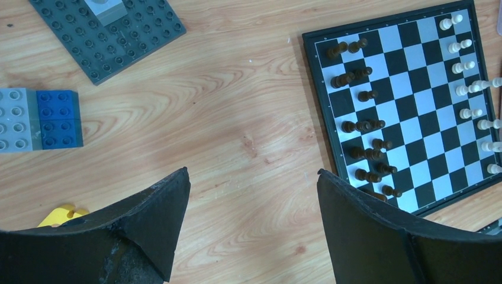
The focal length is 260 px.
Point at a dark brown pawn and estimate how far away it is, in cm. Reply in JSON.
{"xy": [364, 96], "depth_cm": 36.0}
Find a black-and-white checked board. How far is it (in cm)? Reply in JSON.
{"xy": [438, 157], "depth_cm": 40.8}
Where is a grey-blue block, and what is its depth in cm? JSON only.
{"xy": [19, 122], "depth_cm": 25.0}
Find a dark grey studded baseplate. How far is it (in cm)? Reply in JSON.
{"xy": [105, 48], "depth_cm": 29.3}
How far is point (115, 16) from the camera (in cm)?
29.0
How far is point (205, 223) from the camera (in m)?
0.34
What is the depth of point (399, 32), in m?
0.38
